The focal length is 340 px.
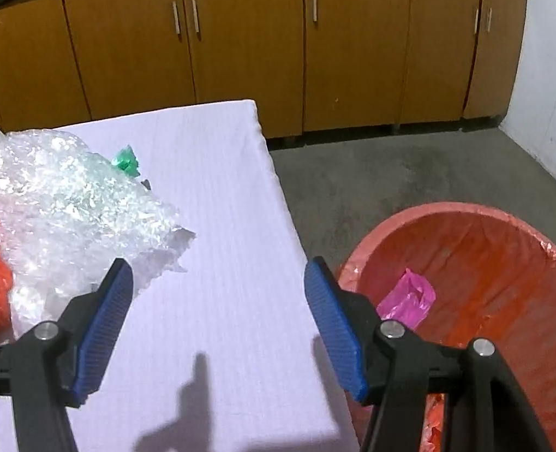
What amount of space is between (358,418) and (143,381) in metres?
0.12

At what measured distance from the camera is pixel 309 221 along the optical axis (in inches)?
39.50

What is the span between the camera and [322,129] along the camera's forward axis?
4.028ft

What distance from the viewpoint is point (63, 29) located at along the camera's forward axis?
2.431 feet

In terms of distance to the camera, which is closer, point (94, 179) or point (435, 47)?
point (94, 179)

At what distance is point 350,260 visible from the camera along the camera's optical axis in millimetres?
248

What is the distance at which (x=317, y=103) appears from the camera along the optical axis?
1148mm

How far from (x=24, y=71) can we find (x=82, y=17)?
0.946 feet

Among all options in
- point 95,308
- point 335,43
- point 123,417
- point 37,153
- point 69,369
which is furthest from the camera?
point 335,43

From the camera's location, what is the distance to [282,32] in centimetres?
93.6

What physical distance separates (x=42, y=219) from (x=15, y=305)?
7.1cm

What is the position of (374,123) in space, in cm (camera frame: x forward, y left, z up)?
(125.6, -39.6, 39.4)

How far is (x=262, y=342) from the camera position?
197 millimetres

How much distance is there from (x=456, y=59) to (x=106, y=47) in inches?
52.21

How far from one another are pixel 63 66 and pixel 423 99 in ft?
4.45

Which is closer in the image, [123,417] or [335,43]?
[123,417]

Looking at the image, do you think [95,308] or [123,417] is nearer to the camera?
[95,308]

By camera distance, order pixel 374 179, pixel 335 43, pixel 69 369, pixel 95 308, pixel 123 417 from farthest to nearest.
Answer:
1. pixel 374 179
2. pixel 335 43
3. pixel 123 417
4. pixel 95 308
5. pixel 69 369

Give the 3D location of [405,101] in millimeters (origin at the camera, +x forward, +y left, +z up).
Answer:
(1211, -529, 474)

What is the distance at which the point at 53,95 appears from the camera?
2.883 ft

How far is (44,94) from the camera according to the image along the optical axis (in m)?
0.86

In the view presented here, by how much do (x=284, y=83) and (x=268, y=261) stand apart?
0.97 m

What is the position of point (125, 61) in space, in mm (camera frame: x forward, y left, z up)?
(879, 470, 514)
